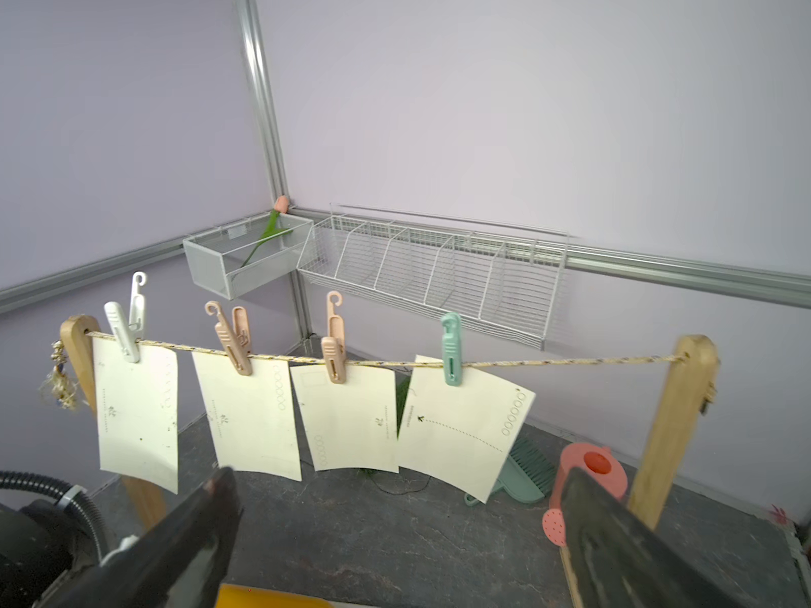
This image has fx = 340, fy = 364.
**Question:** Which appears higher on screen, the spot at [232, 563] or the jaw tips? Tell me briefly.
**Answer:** The jaw tips are higher in the camera image.

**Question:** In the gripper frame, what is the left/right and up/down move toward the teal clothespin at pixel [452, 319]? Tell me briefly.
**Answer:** Shift 4.0 cm right and 4.1 cm down.

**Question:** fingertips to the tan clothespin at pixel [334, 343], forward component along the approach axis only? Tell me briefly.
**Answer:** 15.8 cm ahead.

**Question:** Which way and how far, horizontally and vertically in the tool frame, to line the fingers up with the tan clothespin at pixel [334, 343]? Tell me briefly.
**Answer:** Shift 5.0 cm left and 6.0 cm down.

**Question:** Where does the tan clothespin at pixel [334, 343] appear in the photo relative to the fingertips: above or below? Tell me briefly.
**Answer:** In the photo, the tan clothespin at pixel [334, 343] is above the fingertips.

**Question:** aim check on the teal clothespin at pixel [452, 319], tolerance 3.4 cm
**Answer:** No.

